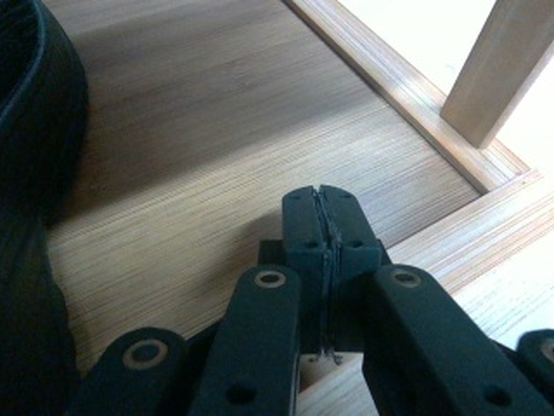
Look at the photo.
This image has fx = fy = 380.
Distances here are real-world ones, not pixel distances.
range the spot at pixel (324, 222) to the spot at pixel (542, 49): 7.6cm.
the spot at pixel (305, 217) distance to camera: 8.7cm.
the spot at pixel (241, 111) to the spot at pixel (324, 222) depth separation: 5.7cm.
